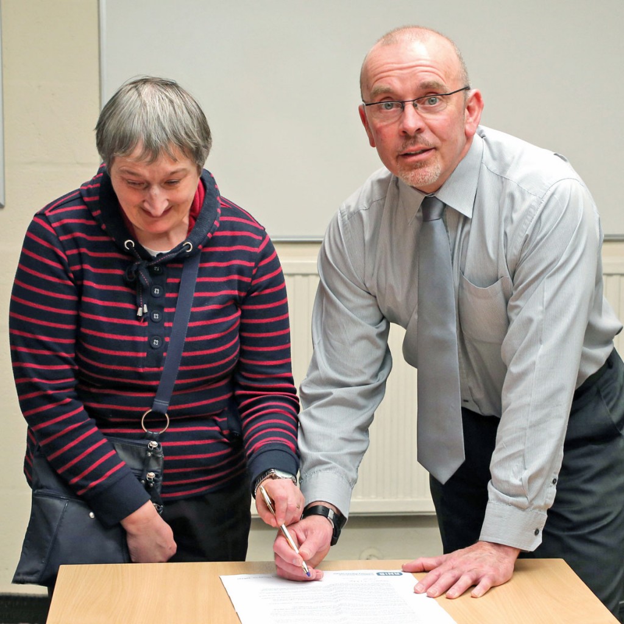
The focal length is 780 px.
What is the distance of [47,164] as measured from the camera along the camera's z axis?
2.51m

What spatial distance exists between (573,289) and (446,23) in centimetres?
149

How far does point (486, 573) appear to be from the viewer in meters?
1.24

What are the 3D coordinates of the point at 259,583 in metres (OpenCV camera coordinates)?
(-0.08, 0.44, 1.25)

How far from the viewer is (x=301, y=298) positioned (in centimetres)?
263

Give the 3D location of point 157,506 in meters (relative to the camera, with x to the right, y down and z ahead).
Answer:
(-0.28, 0.35, 1.41)

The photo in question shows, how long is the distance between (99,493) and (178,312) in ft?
1.11

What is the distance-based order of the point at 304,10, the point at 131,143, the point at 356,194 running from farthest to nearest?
the point at 304,10, the point at 356,194, the point at 131,143

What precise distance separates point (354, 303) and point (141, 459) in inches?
20.3

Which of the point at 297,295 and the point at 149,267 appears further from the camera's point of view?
the point at 297,295

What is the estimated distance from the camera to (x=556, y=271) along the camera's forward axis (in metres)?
1.33

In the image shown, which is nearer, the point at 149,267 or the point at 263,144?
the point at 149,267

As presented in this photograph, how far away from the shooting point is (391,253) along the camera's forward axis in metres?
1.54

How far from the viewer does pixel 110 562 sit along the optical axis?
1355 millimetres

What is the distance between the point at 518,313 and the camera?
1.38m

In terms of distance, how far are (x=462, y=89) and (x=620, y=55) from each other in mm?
1435

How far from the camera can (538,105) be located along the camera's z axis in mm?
2570

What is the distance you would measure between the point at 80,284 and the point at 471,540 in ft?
3.13

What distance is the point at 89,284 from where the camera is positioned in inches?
53.2

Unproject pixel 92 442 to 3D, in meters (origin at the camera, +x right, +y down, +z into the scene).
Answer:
(-0.38, 0.23, 1.35)

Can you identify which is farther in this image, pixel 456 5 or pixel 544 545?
pixel 456 5

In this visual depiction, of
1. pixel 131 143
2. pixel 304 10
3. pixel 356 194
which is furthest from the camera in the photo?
pixel 304 10

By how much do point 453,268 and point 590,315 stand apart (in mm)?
282
